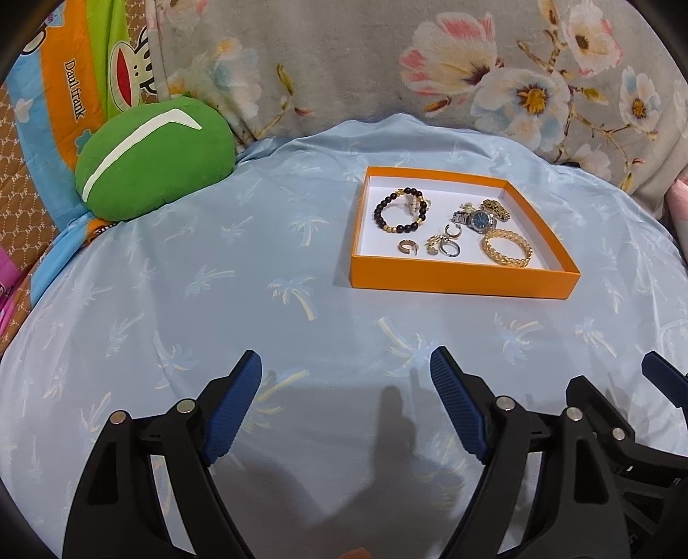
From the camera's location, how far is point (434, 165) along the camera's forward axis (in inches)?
14.89

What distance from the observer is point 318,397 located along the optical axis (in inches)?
5.55

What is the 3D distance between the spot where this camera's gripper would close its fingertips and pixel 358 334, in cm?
4.6

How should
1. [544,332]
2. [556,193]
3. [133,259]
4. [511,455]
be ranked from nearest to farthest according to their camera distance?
[511,455] → [544,332] → [133,259] → [556,193]

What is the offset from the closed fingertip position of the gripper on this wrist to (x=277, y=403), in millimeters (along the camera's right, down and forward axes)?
(-38, 37, 8)

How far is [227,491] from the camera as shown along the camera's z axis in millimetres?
95

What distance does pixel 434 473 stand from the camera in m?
0.102

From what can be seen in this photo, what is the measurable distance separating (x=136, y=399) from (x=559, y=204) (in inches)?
21.52

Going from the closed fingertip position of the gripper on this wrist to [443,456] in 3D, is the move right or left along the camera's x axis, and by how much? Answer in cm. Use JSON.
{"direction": "right", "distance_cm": 5.2}

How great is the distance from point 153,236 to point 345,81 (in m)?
0.418

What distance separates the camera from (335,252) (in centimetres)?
24.6

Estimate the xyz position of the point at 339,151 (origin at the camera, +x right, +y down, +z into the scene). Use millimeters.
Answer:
(-7, -227, 430)

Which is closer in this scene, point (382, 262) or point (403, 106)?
point (382, 262)

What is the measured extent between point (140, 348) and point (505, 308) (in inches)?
11.66

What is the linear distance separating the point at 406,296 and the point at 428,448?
114mm

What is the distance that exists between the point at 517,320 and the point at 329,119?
476 mm

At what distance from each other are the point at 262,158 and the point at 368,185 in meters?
0.260

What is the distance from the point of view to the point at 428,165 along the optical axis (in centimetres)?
38.1

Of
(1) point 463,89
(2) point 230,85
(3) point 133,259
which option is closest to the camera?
(3) point 133,259

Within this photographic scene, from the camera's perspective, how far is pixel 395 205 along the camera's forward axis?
12.30 inches

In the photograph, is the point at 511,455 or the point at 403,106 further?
the point at 403,106

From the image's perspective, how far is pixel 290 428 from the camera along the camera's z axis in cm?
12.6

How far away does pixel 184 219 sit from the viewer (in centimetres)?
32.0

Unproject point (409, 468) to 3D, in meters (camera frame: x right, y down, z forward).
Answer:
(0.033, 0.096, 0.106)

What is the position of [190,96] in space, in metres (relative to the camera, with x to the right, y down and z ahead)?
(-0.363, -0.433, 0.436)

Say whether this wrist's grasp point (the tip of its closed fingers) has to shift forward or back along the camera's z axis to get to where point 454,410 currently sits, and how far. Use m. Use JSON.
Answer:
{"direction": "back", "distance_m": 0.049}

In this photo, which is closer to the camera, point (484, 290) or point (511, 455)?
point (511, 455)
